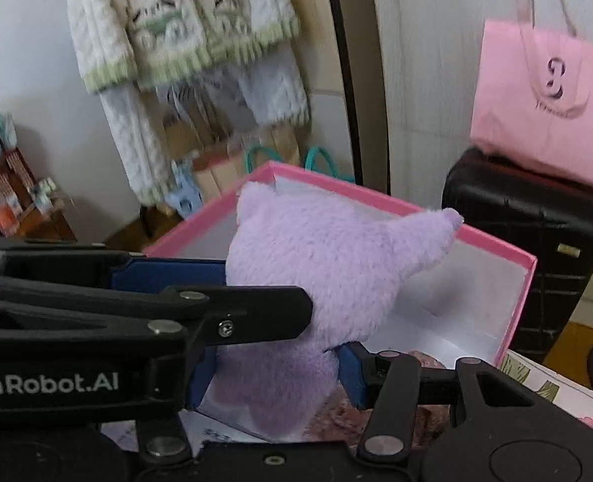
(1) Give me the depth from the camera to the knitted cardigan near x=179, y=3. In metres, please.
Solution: 0.659
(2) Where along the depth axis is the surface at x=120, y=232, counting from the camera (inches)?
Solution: 56.4
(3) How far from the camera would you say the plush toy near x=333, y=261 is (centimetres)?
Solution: 12.6
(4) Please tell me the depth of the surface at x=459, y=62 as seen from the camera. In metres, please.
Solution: 0.670
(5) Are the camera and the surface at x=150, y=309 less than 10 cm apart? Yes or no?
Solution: yes
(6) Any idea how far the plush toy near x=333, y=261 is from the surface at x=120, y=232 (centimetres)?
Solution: 150.8
